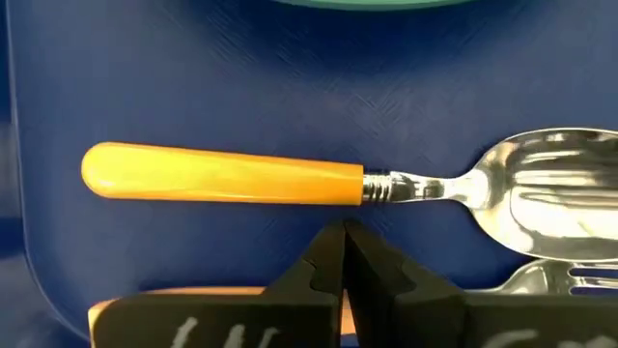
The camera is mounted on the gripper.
1. After turning the image a quarter turn counterclockwise, would the fork at (544, 276) sit below or above the orange handle at (129, 170)?
Above
2. Which would be the incorrect pick if the instruction was 'take the one on the left in this view', the orange handle at (129, 170) or the spoon at (537, 191)?
The spoon
